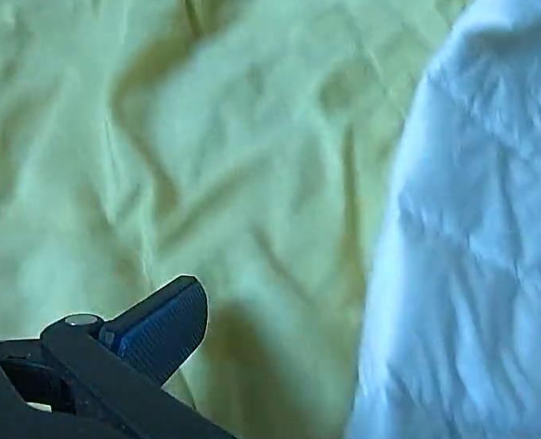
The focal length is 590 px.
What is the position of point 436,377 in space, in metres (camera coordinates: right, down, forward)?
(0.042, 0.043, 0.150)

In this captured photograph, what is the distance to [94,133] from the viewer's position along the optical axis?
203 millimetres

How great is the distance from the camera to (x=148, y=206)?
18.7 cm

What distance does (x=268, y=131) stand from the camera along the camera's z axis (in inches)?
8.44

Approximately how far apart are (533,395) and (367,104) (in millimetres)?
132

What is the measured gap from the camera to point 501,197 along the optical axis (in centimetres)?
19.9

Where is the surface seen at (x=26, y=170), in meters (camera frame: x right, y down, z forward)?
(-0.085, -0.014, 0.191)

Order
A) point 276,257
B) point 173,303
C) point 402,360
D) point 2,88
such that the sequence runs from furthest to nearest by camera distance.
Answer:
1. point 2,88
2. point 276,257
3. point 402,360
4. point 173,303

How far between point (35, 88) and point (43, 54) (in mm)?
21

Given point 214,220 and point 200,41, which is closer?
point 214,220

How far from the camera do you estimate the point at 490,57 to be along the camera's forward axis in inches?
9.45

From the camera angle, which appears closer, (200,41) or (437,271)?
(437,271)

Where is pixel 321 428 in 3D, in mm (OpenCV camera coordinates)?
(12, 58, 157)

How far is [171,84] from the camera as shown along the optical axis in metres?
0.225

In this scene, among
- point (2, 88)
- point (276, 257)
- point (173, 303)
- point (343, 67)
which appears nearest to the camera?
point (173, 303)

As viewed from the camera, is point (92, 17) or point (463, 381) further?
point (92, 17)

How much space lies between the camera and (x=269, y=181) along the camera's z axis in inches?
7.92

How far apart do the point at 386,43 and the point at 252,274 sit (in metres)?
0.141

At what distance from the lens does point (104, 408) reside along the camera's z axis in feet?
0.258

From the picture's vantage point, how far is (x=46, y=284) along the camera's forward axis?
16.6 centimetres

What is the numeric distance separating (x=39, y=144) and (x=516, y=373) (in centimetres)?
17.3

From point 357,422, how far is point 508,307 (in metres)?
0.064

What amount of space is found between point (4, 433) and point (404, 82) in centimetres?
22.2
